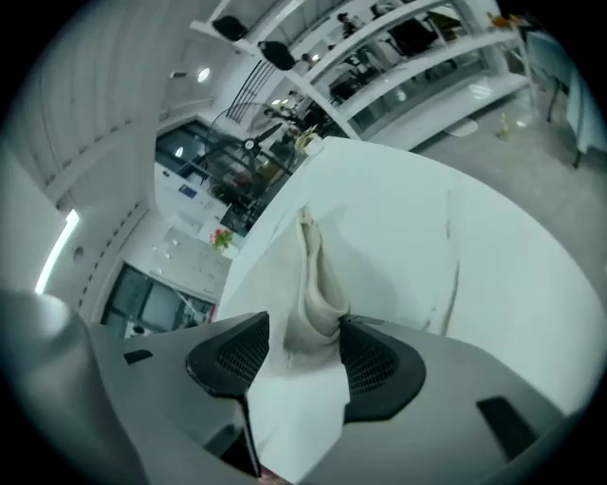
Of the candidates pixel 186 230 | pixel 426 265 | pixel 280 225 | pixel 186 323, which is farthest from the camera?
pixel 186 230

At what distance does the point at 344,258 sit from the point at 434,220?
0.285 ft

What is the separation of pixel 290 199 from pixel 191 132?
7.013m

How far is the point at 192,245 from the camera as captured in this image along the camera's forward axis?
7.556ft

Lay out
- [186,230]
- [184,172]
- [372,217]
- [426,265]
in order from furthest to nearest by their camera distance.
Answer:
1. [184,172]
2. [186,230]
3. [372,217]
4. [426,265]

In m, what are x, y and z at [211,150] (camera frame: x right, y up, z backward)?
(-3.426, 3.545, -4.205)

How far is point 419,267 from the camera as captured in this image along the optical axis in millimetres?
82

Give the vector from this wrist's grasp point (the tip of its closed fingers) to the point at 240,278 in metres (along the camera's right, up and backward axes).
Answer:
(-0.197, -0.052, -0.325)

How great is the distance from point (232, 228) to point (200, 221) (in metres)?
0.788

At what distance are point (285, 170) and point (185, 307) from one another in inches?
121.25

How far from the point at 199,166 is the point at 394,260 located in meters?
5.552

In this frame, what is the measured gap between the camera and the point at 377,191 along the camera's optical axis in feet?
0.482

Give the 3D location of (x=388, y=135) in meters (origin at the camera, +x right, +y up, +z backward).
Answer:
(0.813, 1.059, -1.067)

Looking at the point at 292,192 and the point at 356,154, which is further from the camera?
the point at 292,192

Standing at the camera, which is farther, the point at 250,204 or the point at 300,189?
the point at 250,204

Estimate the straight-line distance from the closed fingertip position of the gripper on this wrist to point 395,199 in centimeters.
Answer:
13.7

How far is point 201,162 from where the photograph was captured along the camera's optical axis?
12.265 ft

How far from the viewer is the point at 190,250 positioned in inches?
88.41

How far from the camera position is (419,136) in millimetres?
775

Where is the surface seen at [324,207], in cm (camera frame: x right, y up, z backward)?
(3.2, 5.9, -22.0)

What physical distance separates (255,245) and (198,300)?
3.062 m

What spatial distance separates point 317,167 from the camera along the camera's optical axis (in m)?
0.344

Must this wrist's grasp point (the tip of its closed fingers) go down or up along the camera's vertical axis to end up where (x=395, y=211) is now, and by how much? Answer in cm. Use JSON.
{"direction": "up", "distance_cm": 8.4}

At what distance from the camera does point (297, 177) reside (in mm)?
444

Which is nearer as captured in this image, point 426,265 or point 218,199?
point 426,265

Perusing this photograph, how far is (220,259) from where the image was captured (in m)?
2.601

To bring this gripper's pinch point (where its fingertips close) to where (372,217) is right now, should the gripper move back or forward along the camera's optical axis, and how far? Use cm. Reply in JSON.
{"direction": "forward", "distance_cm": 3.0}
